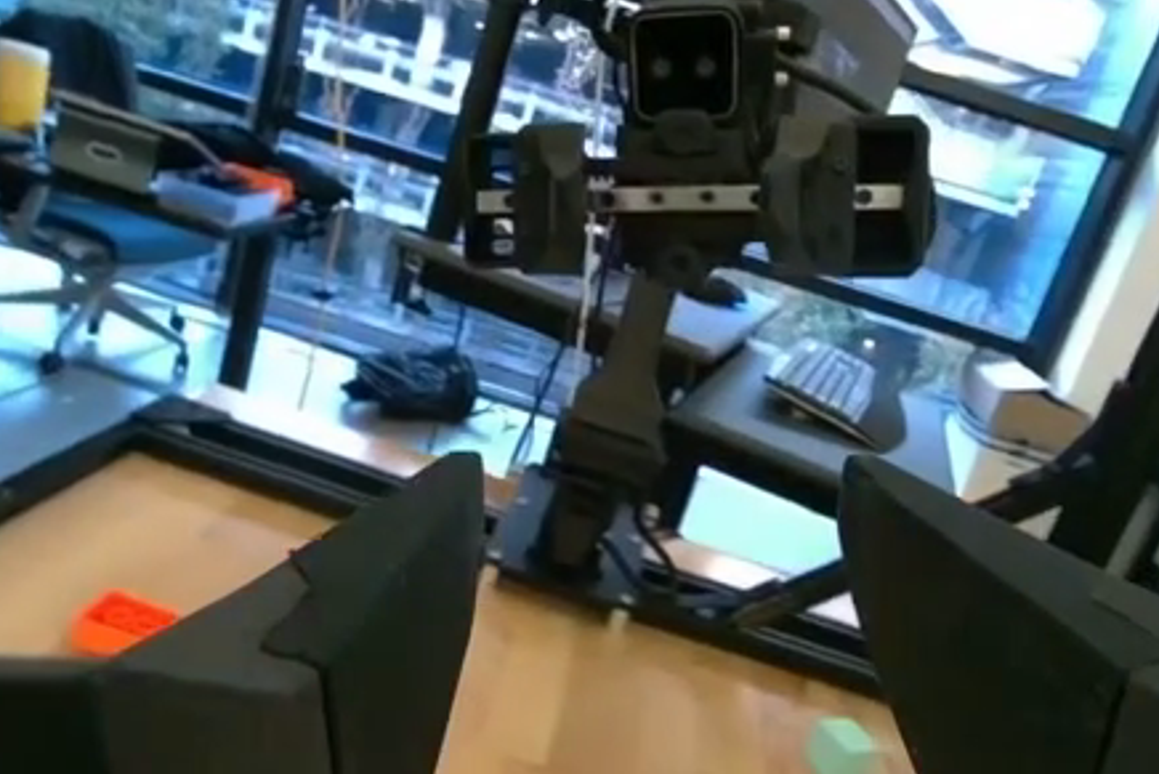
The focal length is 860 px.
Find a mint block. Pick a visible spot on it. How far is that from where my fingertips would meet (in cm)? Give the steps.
Where the fingertips would meet: at (664, 496), depth: about 11.0 cm
Mint block: at (843, 751), depth: about 58.0 cm
Ahead = object depth - fingertip depth = 58.0 - 11.0 = 47.0 cm
Right of the fingertips: about 16.6 cm
Down from the fingertips: about 25.6 cm
Total distance = sqrt(ahead^2 + right^2 + down^2) = sqrt(47.0^2 + 16.6^2 + 25.6^2) = 56.0 cm
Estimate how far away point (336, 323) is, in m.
3.468
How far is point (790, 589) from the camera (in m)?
0.694
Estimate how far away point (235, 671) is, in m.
0.057
